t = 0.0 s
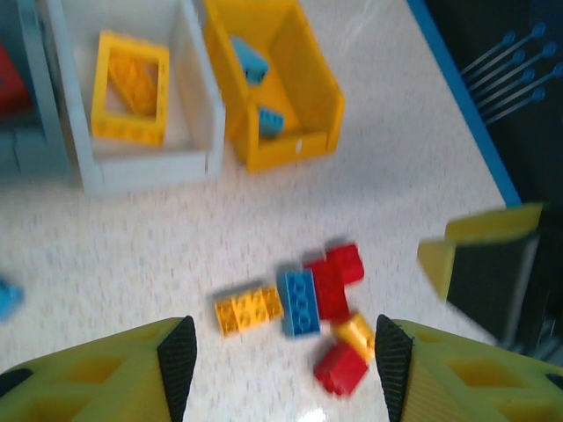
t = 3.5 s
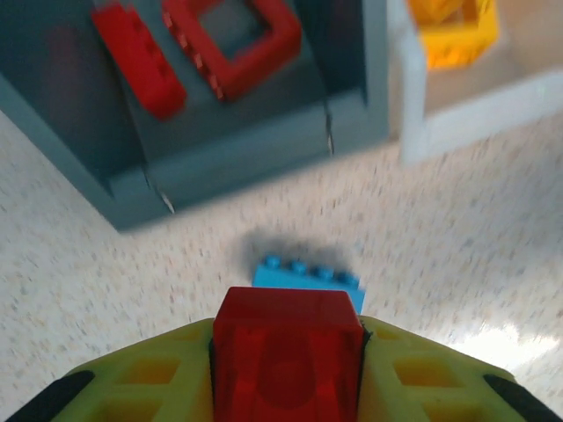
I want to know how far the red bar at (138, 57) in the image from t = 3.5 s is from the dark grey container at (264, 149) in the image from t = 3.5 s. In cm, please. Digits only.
9.9

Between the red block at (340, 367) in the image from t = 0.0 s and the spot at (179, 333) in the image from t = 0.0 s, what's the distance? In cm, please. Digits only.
28.8

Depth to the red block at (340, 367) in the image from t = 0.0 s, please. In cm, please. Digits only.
32.8

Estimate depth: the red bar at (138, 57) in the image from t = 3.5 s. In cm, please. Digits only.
19.8

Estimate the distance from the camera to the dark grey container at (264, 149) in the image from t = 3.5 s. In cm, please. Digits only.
17.1

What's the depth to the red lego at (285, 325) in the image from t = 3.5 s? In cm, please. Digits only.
7.5

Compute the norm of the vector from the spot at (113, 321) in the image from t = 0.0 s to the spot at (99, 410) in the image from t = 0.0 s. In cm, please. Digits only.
26.9

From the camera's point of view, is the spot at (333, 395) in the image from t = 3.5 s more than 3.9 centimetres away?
yes

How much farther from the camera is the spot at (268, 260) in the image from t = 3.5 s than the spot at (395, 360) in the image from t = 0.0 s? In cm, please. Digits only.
12.1

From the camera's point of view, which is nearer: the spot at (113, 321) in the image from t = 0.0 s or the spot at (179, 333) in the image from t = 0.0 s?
spot at (179, 333) in the image from t = 0.0 s

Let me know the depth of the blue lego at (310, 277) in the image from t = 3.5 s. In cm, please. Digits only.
19.8

